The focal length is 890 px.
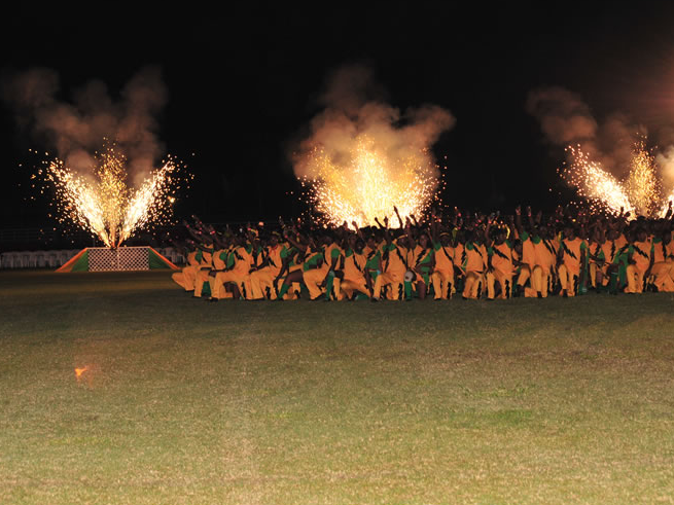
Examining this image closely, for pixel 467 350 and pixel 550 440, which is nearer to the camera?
pixel 550 440

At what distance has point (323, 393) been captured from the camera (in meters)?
7.25

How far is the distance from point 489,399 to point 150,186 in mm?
30903

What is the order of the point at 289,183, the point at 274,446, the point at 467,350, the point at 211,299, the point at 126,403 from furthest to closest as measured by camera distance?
the point at 289,183 → the point at 211,299 → the point at 467,350 → the point at 126,403 → the point at 274,446

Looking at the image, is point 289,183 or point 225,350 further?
point 289,183

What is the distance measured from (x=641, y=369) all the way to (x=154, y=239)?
3707cm

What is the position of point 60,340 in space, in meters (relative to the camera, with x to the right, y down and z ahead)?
(-3.56, 1.14, 11.43)

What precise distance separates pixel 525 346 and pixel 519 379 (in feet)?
7.15

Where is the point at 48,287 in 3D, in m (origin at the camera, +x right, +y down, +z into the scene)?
(-7.75, 0.94, 23.94)

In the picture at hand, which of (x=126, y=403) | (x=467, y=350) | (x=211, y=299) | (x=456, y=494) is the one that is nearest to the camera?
(x=456, y=494)

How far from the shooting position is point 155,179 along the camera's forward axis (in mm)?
36299

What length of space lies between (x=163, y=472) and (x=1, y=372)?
4.56 meters

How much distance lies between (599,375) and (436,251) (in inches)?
363

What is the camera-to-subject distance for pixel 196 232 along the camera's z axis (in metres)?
18.9

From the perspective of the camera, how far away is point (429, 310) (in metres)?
14.5

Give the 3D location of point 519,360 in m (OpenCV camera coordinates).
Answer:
(1.81, 1.07, 8.80)

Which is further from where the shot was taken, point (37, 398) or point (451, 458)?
point (37, 398)

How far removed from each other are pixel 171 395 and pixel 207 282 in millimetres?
11697

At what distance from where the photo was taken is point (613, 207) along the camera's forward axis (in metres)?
41.1

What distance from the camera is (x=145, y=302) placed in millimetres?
17585

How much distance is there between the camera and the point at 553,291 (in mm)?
17167

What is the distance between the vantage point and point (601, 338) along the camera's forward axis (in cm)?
1029

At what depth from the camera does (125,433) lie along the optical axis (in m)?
5.89
